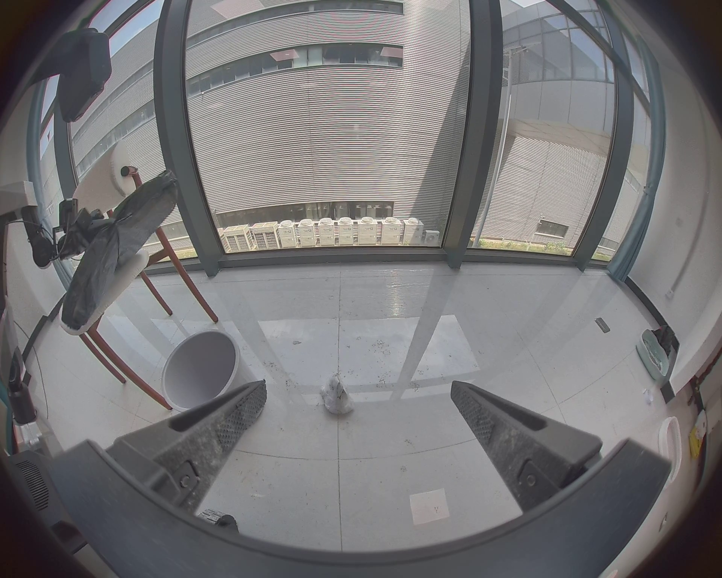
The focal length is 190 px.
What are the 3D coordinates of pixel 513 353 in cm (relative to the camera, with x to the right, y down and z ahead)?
(62.7, 26.0, 65.3)

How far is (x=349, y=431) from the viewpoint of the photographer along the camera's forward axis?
482mm

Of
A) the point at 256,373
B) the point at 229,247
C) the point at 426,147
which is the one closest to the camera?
the point at 256,373

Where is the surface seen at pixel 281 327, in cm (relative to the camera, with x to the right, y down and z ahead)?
(-32.5, 15.3, 76.6)

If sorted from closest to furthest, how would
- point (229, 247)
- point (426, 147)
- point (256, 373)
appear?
point (256, 373), point (426, 147), point (229, 247)

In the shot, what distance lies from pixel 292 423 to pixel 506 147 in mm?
1611

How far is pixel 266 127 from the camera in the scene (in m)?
0.729

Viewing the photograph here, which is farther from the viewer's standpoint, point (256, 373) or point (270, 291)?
point (270, 291)

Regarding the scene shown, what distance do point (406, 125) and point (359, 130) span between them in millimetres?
236

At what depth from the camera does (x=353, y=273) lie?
3.480ft

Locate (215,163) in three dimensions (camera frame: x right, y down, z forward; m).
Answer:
(-0.789, -0.687, 0.793)

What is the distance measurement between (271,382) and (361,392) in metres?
0.300

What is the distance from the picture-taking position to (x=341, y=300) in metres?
0.890

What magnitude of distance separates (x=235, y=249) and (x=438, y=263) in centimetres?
130.4

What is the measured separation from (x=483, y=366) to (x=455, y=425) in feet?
0.845

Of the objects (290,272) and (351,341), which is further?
(290,272)

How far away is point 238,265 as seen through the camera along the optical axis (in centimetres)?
109.4

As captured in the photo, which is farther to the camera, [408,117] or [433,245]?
[433,245]

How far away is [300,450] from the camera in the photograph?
1.408 ft

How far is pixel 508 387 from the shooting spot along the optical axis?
1.812ft

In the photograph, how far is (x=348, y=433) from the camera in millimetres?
477

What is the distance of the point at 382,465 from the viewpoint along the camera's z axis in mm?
408

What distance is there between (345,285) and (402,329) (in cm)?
36.6
